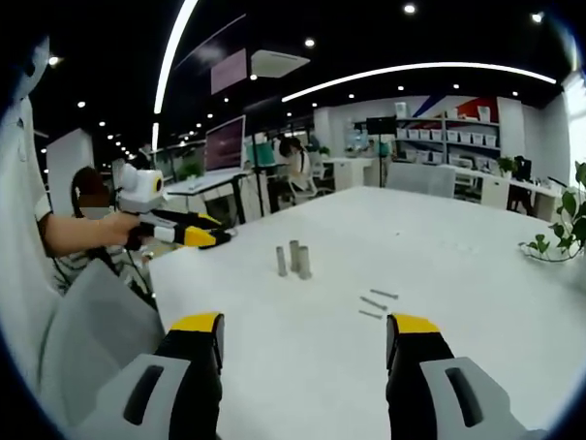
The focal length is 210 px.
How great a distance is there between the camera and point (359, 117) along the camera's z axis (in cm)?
529.7

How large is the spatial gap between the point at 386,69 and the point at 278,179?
3.211 meters

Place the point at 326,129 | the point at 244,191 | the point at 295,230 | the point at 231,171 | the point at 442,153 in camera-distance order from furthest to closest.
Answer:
the point at 326,129
the point at 442,153
the point at 244,191
the point at 231,171
the point at 295,230

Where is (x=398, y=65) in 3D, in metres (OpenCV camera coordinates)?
(1.982, -2.991, 2.707)

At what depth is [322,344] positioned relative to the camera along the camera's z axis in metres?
0.238

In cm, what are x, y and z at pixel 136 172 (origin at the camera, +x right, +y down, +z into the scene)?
(-24.6, -7.7, 24.7)

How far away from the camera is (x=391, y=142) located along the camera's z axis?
460.1cm

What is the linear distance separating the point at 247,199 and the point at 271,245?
5.875ft

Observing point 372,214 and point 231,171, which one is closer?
point 372,214

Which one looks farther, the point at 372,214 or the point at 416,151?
the point at 416,151

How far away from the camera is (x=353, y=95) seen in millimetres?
5130

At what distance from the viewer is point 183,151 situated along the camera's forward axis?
15.195 ft

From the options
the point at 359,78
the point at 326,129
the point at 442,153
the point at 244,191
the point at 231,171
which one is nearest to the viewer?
the point at 231,171

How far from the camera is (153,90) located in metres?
2.646

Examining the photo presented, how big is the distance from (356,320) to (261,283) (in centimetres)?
20.1

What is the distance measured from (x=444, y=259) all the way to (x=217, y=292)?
0.502 metres

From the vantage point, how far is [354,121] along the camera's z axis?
5.445 meters

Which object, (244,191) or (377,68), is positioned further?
(377,68)

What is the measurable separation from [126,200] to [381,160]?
13.176 ft

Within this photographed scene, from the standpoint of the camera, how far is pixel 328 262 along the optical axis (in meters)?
0.446

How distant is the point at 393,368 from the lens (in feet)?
0.299

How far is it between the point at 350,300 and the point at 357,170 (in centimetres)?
356.6

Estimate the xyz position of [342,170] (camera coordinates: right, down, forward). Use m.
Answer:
(0.884, -0.902, 3.551)
